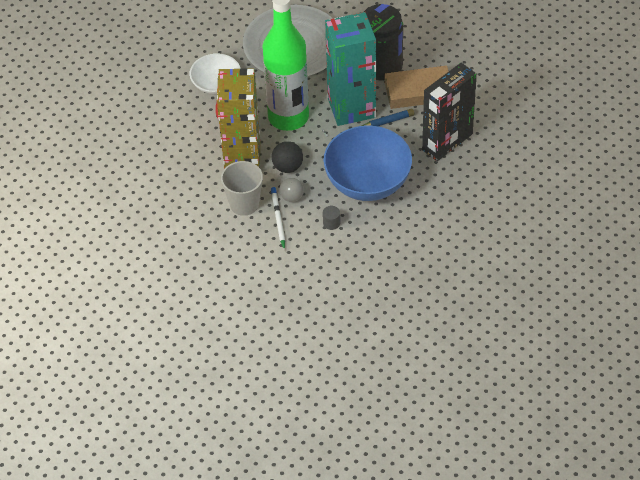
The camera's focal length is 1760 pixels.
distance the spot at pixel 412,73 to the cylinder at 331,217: 1.2 feet
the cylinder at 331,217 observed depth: 10.0 feet
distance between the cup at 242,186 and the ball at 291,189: 0.3 feet
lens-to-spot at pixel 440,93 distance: 10.0 feet
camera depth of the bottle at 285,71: 10.1 feet
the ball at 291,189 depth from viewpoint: 10.1 feet
